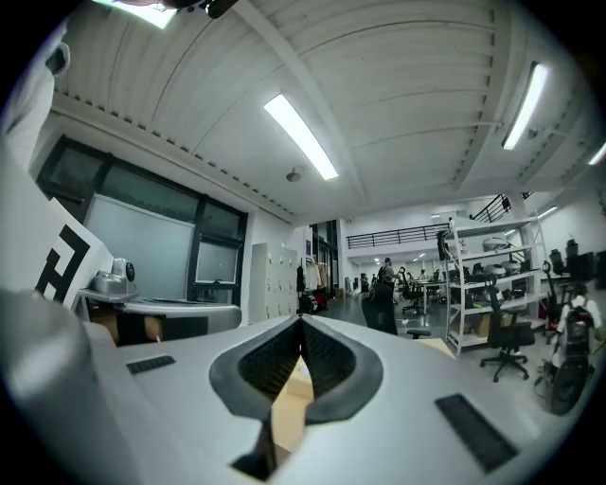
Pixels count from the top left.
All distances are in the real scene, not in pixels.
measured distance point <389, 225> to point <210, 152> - 543 cm
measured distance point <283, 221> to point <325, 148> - 209 cm
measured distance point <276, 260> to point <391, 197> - 250 cm
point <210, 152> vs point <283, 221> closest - point <210, 152>
